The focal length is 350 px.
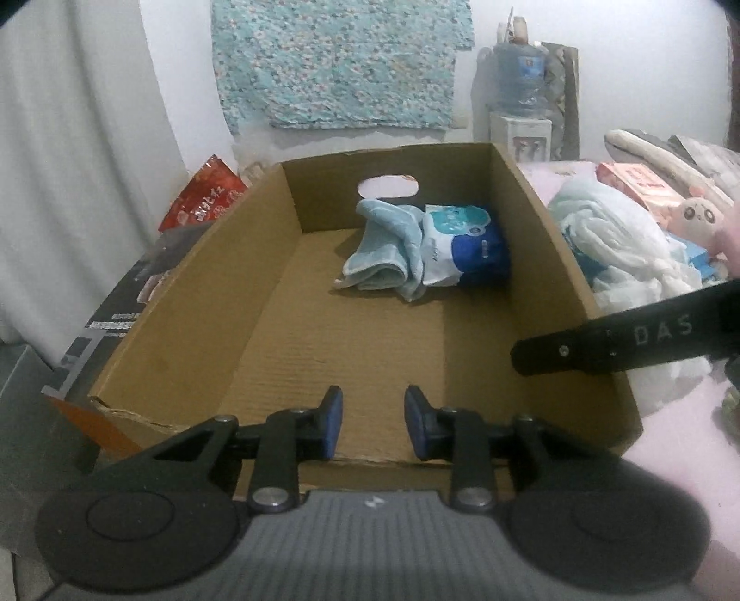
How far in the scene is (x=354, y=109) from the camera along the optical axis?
64.41 inches

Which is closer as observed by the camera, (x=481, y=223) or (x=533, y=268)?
(x=533, y=268)

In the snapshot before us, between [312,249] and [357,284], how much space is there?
0.115m

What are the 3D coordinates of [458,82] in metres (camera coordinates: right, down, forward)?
(0.449, -1.272, 1.504)

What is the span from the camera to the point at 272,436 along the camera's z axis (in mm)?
87

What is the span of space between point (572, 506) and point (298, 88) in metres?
2.027

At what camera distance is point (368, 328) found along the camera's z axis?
334mm

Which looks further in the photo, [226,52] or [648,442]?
[226,52]

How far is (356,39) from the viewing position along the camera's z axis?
1.368 meters

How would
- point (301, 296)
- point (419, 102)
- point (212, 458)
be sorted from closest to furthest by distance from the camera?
1. point (212, 458)
2. point (301, 296)
3. point (419, 102)

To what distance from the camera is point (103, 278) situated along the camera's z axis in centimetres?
116.2

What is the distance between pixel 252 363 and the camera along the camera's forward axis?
1.041 ft

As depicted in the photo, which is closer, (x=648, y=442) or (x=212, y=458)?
(x=212, y=458)

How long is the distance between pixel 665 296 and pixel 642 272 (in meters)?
0.028

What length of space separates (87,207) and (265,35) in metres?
1.267

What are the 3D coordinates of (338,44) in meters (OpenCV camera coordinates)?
(-0.190, -1.445, 1.387)

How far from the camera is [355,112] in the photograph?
1.643 m

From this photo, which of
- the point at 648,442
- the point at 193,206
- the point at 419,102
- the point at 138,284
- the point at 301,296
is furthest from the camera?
the point at 419,102

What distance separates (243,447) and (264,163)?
2.096m

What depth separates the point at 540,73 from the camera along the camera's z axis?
1.242 metres

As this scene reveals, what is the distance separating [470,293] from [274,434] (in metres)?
0.299

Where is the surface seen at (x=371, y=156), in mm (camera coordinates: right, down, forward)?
(-4, -202, 397)

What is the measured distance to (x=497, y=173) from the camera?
35.0 cm
